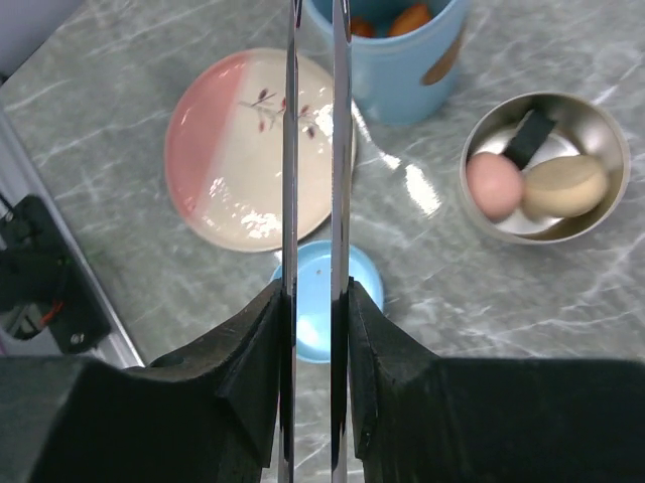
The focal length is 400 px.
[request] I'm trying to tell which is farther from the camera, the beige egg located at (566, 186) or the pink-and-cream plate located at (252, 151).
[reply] the pink-and-cream plate
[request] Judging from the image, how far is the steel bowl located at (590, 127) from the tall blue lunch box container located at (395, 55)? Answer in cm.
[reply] around 17.1 cm
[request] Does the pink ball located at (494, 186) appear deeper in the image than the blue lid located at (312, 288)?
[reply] nope
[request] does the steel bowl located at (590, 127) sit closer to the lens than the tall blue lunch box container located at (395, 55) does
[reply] nope
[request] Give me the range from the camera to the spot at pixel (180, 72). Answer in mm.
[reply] around 444 mm
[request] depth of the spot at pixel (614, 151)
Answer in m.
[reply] around 0.291 m
